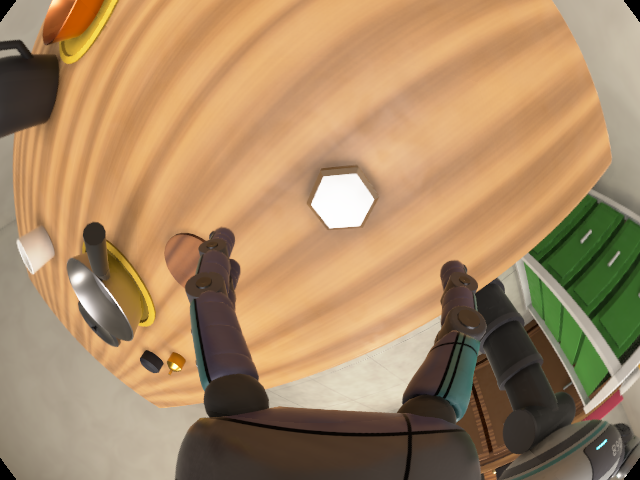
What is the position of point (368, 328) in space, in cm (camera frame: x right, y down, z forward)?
(5.2, 9.5, 23.4)

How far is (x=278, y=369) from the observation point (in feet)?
0.956

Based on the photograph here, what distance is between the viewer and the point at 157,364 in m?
0.331

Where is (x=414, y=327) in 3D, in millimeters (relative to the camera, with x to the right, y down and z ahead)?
(104, 96, 230)

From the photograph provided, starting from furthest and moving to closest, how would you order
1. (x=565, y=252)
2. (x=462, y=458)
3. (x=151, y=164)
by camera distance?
(x=565, y=252), (x=151, y=164), (x=462, y=458)

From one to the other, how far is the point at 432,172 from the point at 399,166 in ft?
0.087

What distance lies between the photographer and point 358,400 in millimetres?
1978

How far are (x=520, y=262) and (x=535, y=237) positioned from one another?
1377 mm

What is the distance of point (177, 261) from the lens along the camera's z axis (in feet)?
0.685

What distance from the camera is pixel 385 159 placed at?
0.155 m

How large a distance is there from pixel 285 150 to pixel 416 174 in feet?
0.319

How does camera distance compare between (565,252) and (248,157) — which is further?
(565,252)

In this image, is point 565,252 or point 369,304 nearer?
point 369,304

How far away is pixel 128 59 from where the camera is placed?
11.8cm

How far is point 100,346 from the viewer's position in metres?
0.419

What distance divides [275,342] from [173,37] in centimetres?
33.4

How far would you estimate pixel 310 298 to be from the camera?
0.220 metres

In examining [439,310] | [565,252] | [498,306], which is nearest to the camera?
[439,310]

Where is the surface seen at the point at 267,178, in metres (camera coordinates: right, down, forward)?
(-0.040, -0.046, 0.169)

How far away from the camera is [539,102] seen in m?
0.110

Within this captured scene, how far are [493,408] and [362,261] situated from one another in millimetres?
1990

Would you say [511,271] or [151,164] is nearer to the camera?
[151,164]

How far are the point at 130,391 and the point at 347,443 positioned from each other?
2.971m
